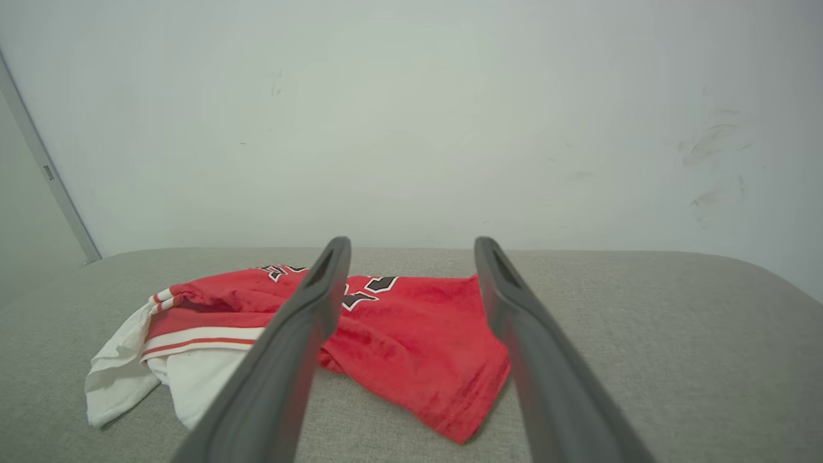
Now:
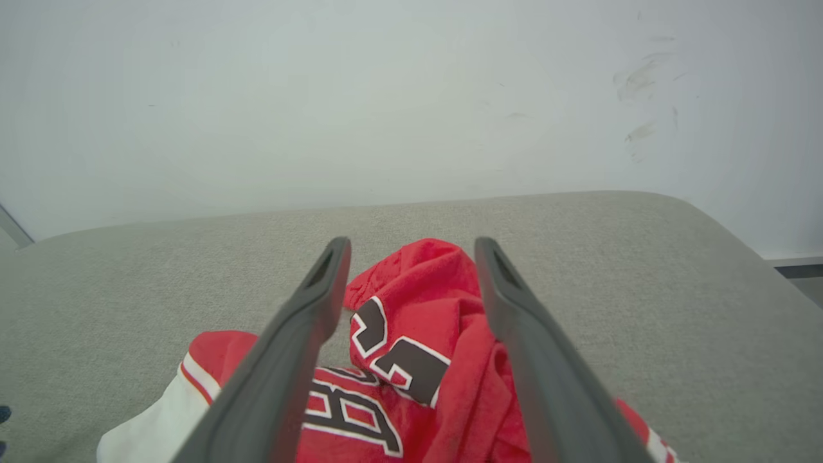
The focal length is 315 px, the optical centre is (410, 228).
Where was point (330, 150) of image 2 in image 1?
[398, 195]
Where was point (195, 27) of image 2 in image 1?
[296, 82]
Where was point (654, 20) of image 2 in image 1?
[719, 95]
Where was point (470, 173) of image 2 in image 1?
[532, 226]
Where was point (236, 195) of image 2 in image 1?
[302, 230]
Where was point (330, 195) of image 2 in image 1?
[390, 238]
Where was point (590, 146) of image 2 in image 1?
[655, 208]
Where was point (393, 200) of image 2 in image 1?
[451, 247]
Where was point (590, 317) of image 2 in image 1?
[695, 371]
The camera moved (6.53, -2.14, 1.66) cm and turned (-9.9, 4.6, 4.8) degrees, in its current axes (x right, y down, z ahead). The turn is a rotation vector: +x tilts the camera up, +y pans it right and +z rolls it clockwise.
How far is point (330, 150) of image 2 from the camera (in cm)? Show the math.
In image 1: (398, 195)
Lens distortion: small
Corrected for the turn = (398, 195) rotated by (9.9, -4.6, -4.8) degrees = (366, 140)
Parallax in x = 366 - 330 = 36 px
Pixels from centre = 366 - 410 = -44 px
Depth = (focal length · move right - pixels from centre · move ahead) / parallax = (315 · 6.53 - (-44) · 1.66) / 36 = (2056.95 - (-73.04)) / 36 = 2129.99 / 36 = 59.2 cm
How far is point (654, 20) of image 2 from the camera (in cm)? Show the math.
In image 1: (719, 95)
Lens distortion: too large to triangulate
Estimated depth ≈ 43.7 cm
